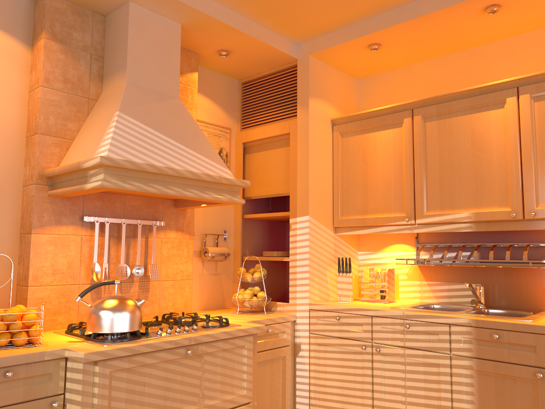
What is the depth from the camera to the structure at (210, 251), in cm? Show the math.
Opposite edges: (194, 234), (229, 234)
Physical size across the line of sight ~ 23.8 cm
Size in the image = 229 - 194 = 35 px
Focal length ~ 470 px
Depth = focal length * physical size / size in the image = 470 * 23.8 / 35 = 319.6 cm
